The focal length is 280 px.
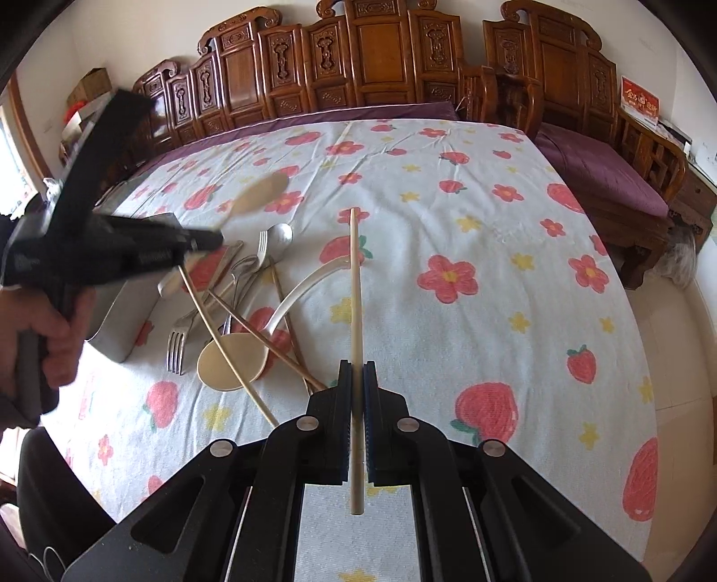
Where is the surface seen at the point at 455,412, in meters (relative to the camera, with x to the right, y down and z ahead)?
(0.068, 0.077, 0.172)

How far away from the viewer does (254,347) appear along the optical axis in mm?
211

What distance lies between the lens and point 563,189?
31.3 centimetres

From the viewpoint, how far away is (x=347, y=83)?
93.8 cm

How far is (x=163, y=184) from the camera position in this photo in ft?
1.781

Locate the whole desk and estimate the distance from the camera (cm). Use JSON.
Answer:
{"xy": [448, 188], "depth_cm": 32.7}

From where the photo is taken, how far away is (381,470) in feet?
0.216

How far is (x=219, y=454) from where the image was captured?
0.062m

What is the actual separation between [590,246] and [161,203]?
2.479 ft

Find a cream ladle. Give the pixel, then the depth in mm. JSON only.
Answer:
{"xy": [250, 353], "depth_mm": 208}

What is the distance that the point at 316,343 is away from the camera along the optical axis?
0.723 feet

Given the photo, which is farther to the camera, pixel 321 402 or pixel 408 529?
pixel 408 529

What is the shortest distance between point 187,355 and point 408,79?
4.092 ft

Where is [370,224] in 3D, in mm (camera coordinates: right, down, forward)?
(15, -86, 298)

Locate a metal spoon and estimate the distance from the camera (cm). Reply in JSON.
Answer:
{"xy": [280, 242], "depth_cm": 27.7}

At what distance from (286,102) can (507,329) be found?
136.7 cm

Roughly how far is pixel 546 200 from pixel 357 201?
10.42 inches

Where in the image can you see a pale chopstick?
(355, 287)

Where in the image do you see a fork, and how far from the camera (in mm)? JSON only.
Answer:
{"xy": [179, 340], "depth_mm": 222}

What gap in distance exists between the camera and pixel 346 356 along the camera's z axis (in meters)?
0.210

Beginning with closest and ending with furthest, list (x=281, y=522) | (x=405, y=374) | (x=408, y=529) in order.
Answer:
(x=281, y=522)
(x=408, y=529)
(x=405, y=374)

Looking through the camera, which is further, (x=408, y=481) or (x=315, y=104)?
(x=315, y=104)

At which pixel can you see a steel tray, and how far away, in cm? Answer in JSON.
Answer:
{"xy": [121, 323], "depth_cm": 22.4}
